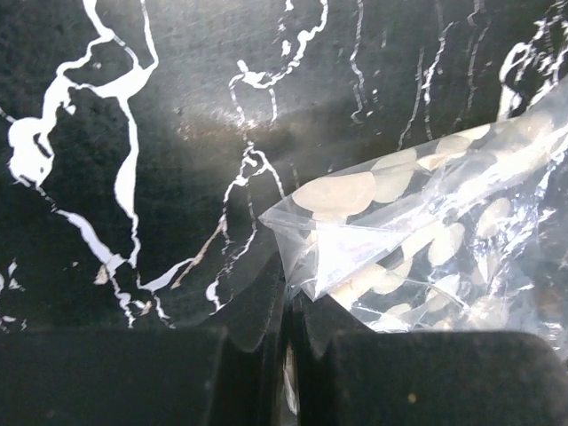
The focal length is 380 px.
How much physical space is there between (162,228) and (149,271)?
0.019 m

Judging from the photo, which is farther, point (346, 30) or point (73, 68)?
point (346, 30)

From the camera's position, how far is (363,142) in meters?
0.170

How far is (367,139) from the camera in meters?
0.171

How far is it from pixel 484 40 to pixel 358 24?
0.241 ft

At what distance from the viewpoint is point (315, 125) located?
6.12 inches

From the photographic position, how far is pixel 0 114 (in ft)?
0.355

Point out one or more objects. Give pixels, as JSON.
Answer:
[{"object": "zip-top bag", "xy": [457, 223]}]

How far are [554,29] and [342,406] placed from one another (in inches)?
9.57

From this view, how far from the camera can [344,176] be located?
6.69 inches

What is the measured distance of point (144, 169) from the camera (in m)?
0.132

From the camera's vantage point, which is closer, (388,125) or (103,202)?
(103,202)

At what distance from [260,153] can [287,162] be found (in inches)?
0.51

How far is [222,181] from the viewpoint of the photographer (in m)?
0.147

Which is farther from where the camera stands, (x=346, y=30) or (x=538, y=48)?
(x=538, y=48)

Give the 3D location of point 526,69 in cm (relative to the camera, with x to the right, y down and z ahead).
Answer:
(12.9, -7.6, 19.9)

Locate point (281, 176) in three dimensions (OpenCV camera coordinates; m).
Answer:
(-0.001, -0.015, 0.158)

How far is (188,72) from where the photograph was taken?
12.6 centimetres
